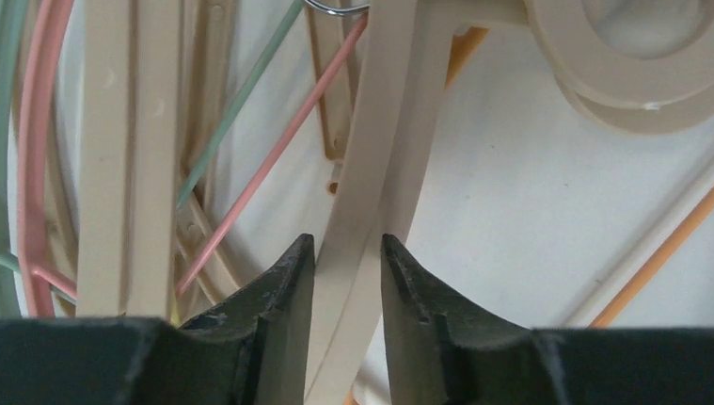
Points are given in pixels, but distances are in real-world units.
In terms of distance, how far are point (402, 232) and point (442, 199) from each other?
3.5 centimetres

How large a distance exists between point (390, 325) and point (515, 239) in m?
0.092

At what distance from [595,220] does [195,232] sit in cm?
17.6

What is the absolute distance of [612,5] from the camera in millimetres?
159

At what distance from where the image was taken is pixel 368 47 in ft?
0.428

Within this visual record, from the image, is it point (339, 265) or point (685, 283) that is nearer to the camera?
point (339, 265)

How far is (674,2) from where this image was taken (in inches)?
6.15

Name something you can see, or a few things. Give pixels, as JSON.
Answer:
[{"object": "beige hanger", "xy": [393, 138]}]

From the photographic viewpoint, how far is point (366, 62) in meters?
0.131

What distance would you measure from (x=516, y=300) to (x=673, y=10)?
5.16 inches

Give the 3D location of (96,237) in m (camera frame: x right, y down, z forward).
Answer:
(-0.101, 0.014, 0.154)

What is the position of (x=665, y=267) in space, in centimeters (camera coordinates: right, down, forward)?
(12.9, 2.7, 17.0)

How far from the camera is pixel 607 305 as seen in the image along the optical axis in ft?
0.572

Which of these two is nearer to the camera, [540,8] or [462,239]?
[540,8]

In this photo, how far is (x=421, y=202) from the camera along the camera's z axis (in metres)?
0.179

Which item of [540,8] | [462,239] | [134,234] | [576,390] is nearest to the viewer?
[576,390]

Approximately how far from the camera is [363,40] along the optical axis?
17.2 centimetres

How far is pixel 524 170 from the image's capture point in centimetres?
17.2
